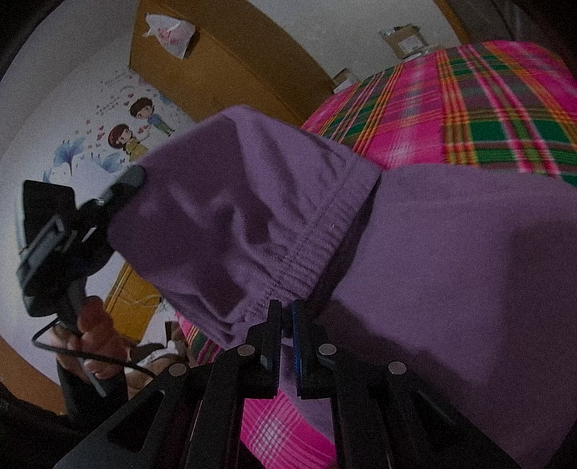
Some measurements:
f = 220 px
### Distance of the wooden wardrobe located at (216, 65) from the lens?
34.2in

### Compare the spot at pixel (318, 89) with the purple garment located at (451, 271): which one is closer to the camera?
The purple garment located at (451, 271)

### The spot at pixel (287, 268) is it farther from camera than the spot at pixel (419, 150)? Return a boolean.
False

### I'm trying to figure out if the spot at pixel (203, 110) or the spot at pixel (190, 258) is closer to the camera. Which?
The spot at pixel (190, 258)

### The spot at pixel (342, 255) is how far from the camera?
5.9in

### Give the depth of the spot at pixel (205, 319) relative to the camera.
5.4in

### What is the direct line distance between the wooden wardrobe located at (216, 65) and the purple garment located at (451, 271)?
53.8in

